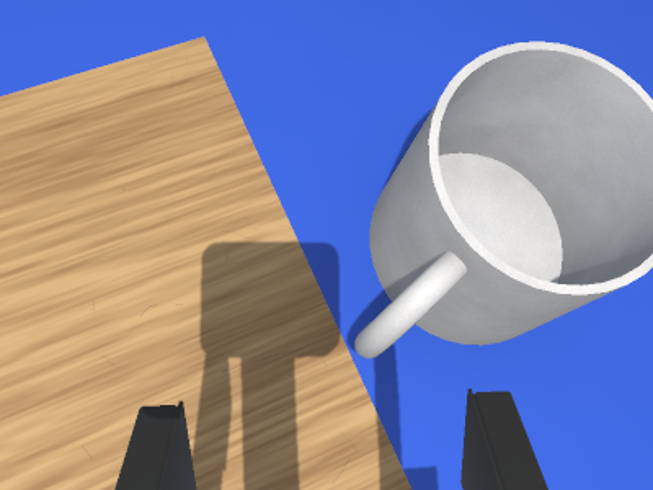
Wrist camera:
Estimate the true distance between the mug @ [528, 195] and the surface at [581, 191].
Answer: 1.2 inches
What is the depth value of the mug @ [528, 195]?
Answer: 12.8 inches
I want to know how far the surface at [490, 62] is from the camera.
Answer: 9.7 inches
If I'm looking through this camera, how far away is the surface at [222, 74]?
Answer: 12.8 inches
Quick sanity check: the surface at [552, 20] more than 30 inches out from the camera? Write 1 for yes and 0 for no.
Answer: 0
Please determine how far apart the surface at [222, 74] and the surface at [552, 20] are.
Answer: 6.4 inches
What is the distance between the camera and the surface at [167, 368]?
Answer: 11.1 inches
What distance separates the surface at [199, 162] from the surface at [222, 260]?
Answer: 1.7 inches
